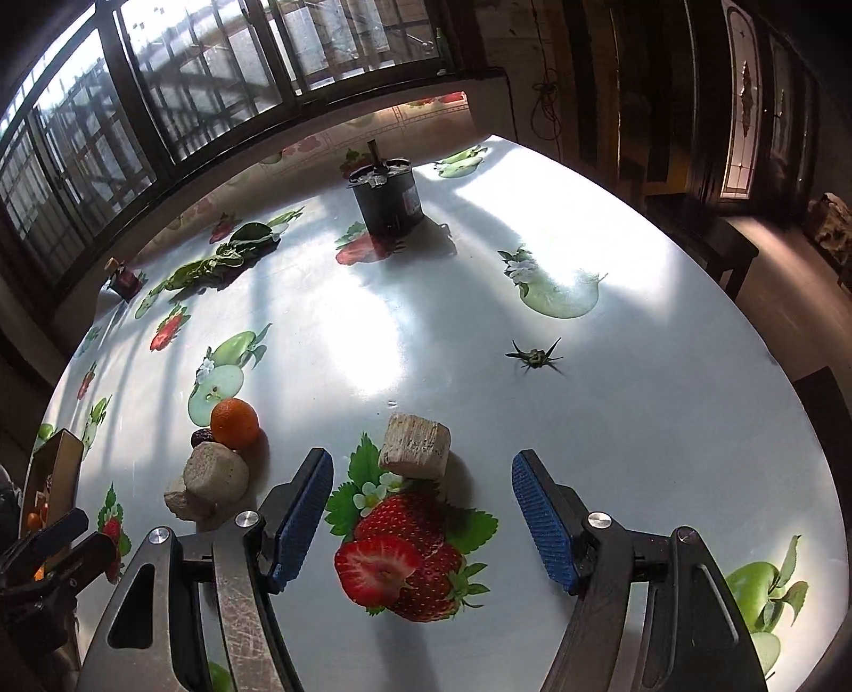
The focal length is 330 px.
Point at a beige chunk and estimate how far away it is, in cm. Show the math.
Position in the image: (415, 447)
Edges: (384, 439), (448, 456)
Size in pixels = √((448 - 384)² + (456 - 439)²) = 66 px
Actual size ≈ 2.7 cm
Distance from the camera = focal length × actual size / size in pixels = 330 × 2.7 / 66 = 13.5 cm
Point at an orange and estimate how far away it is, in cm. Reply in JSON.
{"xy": [235, 426], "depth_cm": 16.2}
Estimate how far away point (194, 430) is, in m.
0.198
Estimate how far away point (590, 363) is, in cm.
15.6
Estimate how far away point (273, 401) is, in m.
0.196
